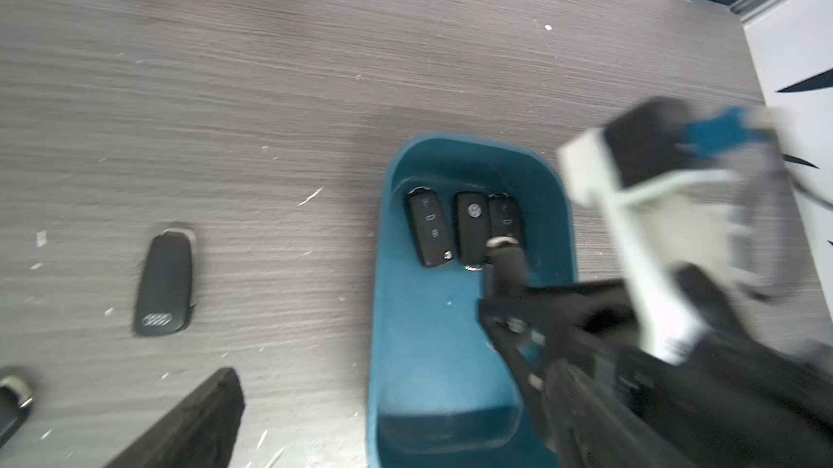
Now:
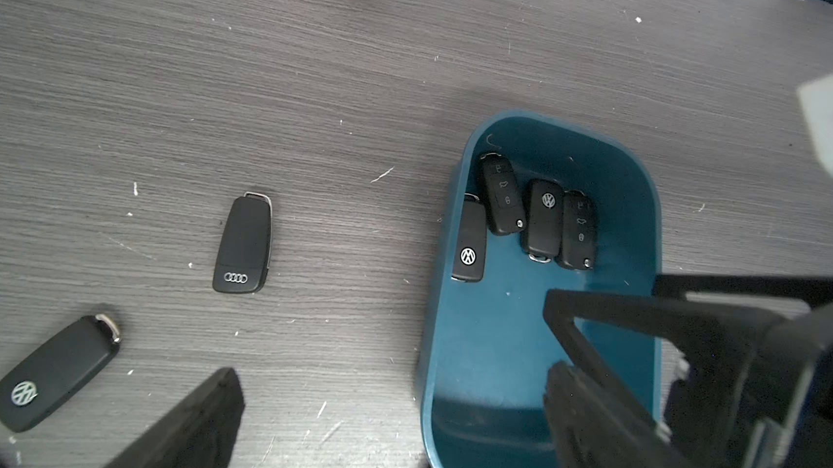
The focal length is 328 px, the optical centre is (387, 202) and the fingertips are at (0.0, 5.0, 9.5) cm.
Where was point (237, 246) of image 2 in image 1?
[158, 287]
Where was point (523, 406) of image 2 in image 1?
[474, 408]
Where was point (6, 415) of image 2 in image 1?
out of view
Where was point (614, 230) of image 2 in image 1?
[537, 230]
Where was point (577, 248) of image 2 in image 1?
[506, 250]
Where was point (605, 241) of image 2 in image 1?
[532, 242]
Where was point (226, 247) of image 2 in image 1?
[146, 288]
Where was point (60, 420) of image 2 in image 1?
out of view
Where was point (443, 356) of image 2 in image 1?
[386, 373]
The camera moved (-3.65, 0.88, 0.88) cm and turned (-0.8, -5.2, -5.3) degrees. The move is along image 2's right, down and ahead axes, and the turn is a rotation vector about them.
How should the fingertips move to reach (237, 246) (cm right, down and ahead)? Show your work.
Match in image 1: (158, 287)
Lens distortion: small
With the camera's turn undone = (158, 287) rotated by (0.8, 5.2, 5.3) degrees = (194, 259)
Parallax in x = 194 − 237 = -43 px
Pixels from centre = 194 − 387 = -193 px
Depth = (focal length × move right − pixels from centre × move ahead) / parallax = (328 × (-3.65) − (-193) × 0.88) / (-43) = (-1197.2 − (-169.84)) / (-43) = -1027.36 / (-43) = 23.9 cm
Right of the camera ≈ -11.0 cm
Down from the camera ≈ 3.0 cm
From the fingertips = (right, down, depth) − fingertips = (-11.0, 3.0, 23.9) − (0.0, 5.0, 9.5) = (-11.0, -2.0, 14.4) cm
Between the fingers? no
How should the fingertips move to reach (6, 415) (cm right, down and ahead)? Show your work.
Match in image 1: out of view, so can't triangulate
Depth ≈ 19.2 cm
Right of the camera ≈ -22.4 cm
Down from the camera ≈ 11.7 cm
From the fingertips = (right, down, depth) − fingertips = (-22.4, 11.7, 19.2) − (0.0, 5.0, 9.5) = (-22.4, 6.7, 9.7) cm
Between the fingers? no
